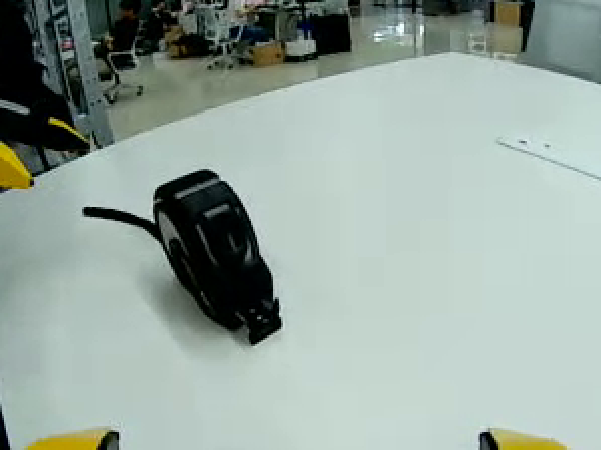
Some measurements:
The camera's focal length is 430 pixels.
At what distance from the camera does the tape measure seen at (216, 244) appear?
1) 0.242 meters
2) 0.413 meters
1
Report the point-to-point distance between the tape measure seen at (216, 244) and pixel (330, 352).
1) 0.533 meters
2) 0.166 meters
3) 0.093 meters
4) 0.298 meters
3
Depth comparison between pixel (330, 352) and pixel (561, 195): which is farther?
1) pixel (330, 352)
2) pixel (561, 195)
2
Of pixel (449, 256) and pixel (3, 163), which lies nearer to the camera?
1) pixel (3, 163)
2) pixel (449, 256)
1
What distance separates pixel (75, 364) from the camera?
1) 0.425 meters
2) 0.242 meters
2
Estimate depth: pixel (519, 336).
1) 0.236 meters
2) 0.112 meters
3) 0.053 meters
1
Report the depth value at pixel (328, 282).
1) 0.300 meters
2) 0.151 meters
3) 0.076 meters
1
